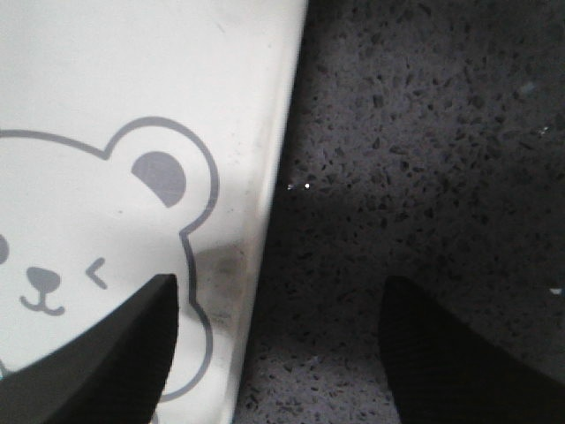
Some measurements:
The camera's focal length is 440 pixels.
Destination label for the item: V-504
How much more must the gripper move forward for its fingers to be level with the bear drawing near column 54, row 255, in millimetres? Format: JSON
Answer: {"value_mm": 18}
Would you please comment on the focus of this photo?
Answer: The image is somewhat soft and grainy, and the gripper fingers in the foreground are blurred.
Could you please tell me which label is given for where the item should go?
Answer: V-504
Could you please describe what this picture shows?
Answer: A white object with a grey outline of a winking bear lies on a dark speckled surface, with two dark, blurry gripper fingers at the bottom edge.
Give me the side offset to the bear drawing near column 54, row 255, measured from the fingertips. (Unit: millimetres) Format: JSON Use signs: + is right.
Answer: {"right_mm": -69}
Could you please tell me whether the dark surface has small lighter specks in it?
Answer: Yes, it does.
